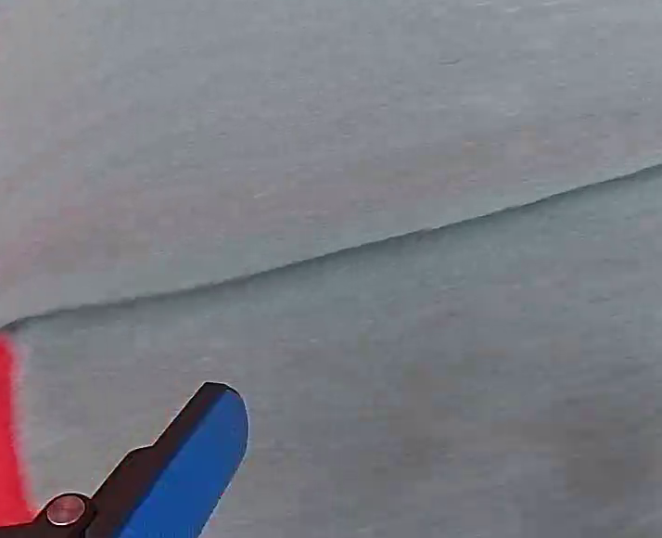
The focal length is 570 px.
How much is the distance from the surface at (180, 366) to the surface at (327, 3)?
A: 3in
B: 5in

B

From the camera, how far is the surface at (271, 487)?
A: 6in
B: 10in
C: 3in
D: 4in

A

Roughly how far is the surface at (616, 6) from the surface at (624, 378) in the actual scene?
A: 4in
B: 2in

A

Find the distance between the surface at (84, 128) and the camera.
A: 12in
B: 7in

B

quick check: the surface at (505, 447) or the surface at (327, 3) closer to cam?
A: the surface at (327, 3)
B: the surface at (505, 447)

B

